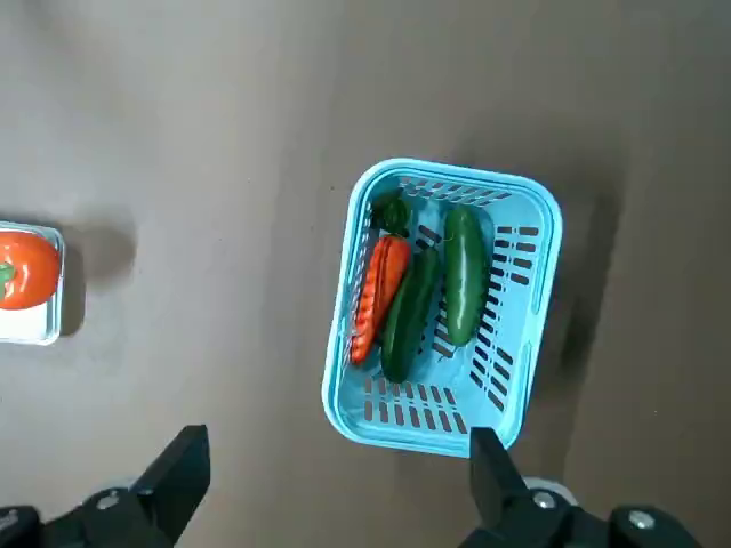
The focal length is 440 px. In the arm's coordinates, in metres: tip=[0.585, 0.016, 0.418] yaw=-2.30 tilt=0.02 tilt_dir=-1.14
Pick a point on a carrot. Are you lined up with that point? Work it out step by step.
Carrot: at (392, 251)
Spot straight below the gripper: (357, 297)
Gap right in the picture ≈ 0.041 m
Gap up in the picture ≈ 0.049 m
Picture right, in the arm's axes = (cos(yaw), sin(yaw)) = (cos(-2.30), sin(-2.30)) = (-0.666, -0.746)
Picture up, in the arm's axes = (-sin(yaw), cos(yaw)) = (0.746, -0.666)
Move = gap right × picture right + gap up × picture up = 0.041 × (-0.666, -0.746) + 0.049 × (0.746, -0.666) = (0.009, -0.063) m
Goal = tip + move = (0.585, 0.016) + (0.009, -0.063) = (0.594, -0.047) m
Distance to move = √(0.009² + (-0.063)²) = 0.064 m
Lined up (within 0.02 m)? 0.064 ≥ 0.02, so no
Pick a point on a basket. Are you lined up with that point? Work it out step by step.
Basket: at (473, 385)
Spot straight below the gripper: (357, 297)
Gap right in the picture ≈ 0.140 m
Gap up in the picture ≈ -0.116 m
Picture right, in the arm's axes = (cos(yaw), sin(yaw)) = (cos(-2.30), sin(-2.30)) = (-0.666, -0.746)
Picture up, in the arm's axes = (-sin(yaw), cos(yaw)) = (0.746, -0.666)
Move = gap right × picture right + gap up × picture up = 0.140 × (-0.666, -0.746) + (-0.116) × (0.746, -0.666) = (-0.180, -0.027) m
Goal = tip + move = (0.585, 0.016) + (-0.180, -0.027) = (0.405, -0.011) m
Distance to move = √((-0.180)² + (-0.027)²) = 0.182 m
Lined up (within 0.02 m)? 0.182 ≥ 0.02, so no
